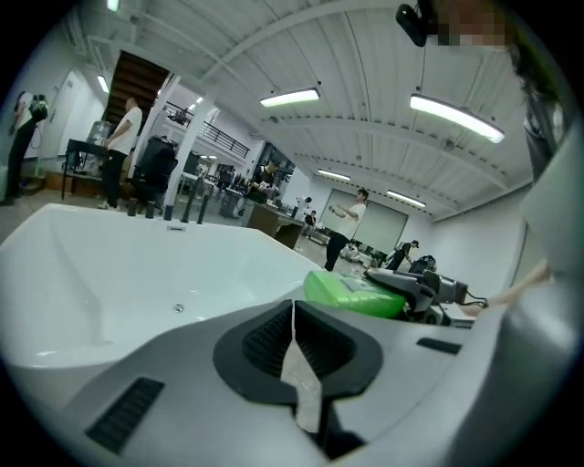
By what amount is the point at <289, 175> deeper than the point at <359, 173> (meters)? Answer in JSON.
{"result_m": 1.81}

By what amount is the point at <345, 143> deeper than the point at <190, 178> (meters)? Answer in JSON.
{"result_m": 0.49}

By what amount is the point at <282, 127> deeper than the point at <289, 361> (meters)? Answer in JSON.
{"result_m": 2.29}

